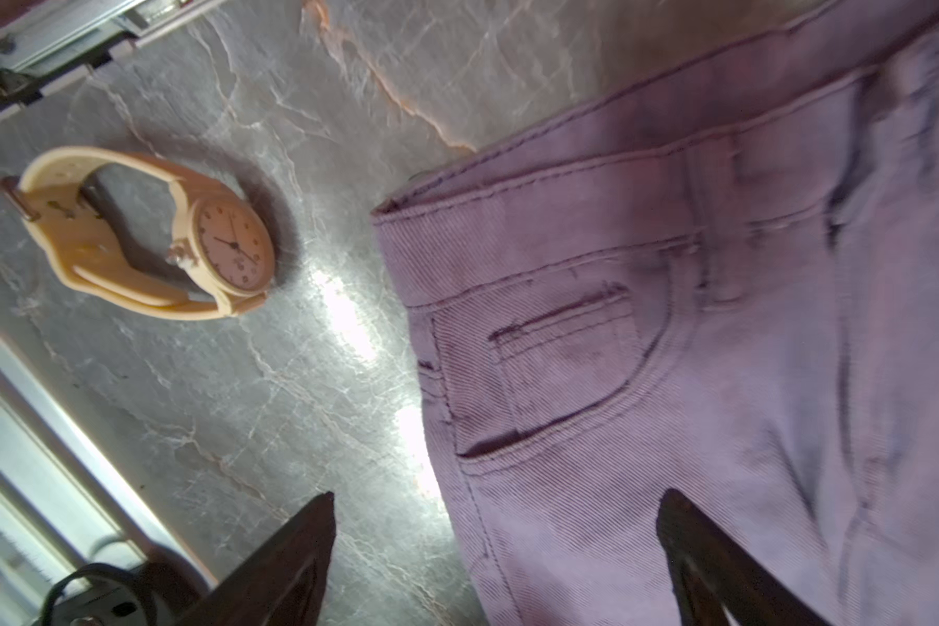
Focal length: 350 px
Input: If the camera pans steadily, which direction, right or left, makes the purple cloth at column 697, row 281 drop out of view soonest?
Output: Left
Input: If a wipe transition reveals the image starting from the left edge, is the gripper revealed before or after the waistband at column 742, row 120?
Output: Before
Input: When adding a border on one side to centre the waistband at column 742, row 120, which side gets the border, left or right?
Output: Right
